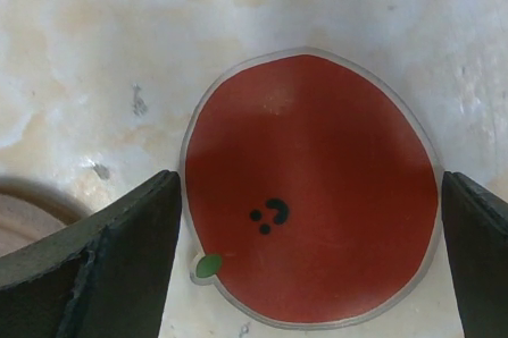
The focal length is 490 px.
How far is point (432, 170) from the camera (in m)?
0.153
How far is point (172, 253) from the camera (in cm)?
13.4
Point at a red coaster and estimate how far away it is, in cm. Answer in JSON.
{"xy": [311, 170], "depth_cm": 15.2}
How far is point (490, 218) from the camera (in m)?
0.108
